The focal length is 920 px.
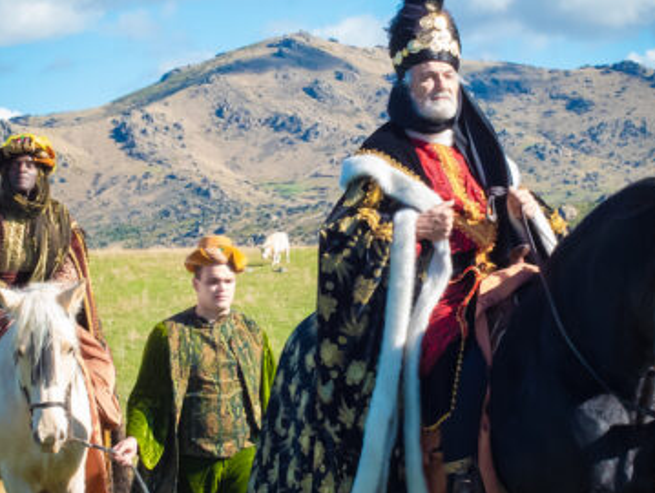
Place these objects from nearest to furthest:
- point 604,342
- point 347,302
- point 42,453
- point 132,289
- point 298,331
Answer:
point 604,342 < point 347,302 < point 298,331 < point 42,453 < point 132,289

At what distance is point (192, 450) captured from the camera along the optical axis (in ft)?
21.7

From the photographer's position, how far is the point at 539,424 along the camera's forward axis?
4.05 m

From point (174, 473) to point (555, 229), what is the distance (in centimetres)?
337

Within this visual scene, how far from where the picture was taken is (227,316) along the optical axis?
22.7 ft

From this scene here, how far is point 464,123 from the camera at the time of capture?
5.27 metres

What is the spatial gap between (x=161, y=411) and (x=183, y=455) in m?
0.36

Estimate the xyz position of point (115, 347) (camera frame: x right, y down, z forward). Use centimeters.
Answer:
(-483, 231, 2088)

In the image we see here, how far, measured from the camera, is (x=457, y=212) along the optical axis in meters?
4.78

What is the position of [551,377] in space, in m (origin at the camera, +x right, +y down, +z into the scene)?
(1.01, 0.59, 4.11)

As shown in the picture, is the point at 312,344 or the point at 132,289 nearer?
the point at 312,344

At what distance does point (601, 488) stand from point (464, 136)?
2168 mm

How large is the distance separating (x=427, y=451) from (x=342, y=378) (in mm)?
579

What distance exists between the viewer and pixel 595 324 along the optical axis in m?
4.05

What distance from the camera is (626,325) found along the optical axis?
3918 mm

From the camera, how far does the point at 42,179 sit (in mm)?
8209

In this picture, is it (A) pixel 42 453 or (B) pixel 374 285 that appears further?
(A) pixel 42 453

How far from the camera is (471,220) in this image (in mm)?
4788

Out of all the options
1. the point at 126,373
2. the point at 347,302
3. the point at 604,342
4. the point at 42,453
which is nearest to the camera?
the point at 604,342

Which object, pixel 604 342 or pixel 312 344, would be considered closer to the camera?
pixel 604 342

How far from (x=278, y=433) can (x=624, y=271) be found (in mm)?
2410

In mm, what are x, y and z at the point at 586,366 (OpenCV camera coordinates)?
(1132, 523, 3990)

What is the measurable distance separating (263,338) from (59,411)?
1.61 metres
